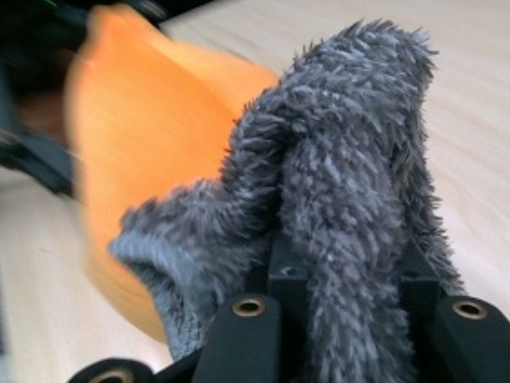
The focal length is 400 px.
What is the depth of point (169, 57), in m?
0.13
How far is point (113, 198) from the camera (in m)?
0.13
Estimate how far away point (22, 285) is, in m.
0.24
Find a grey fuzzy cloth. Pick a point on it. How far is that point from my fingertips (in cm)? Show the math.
Where the fingertips would meet: pixel (328, 238), depth ≈ 11.2 cm
Grey fuzzy cloth: pixel (340, 169), depth ≈ 7.6 cm
Ahead = object depth − fingertip depth = 7.6 − 11.2 = -3.6 cm
Right of the fingertips ≈ 0.0 cm
Down from the fingertips ≈ -1.5 cm
Total distance = √(ahead² + right² + down²) = √((-3.6)² + 0.0² + (-1.5)²) = 3.9 cm
